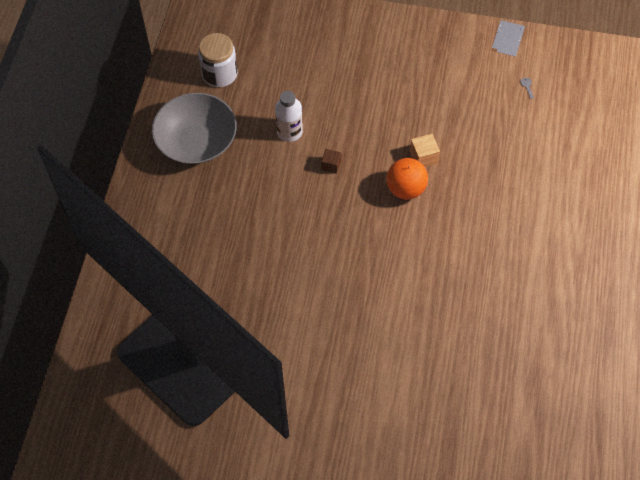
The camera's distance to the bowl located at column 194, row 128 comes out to 7 feet.
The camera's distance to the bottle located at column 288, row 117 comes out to 7 feet.
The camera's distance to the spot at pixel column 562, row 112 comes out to 8 feet.
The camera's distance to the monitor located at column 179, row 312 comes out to 6 feet.
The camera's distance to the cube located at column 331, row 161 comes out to 7 feet.
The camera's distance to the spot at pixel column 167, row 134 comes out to 7 feet.
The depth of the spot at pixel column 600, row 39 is 8 feet.
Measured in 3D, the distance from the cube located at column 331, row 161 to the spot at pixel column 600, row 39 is 2 feet.
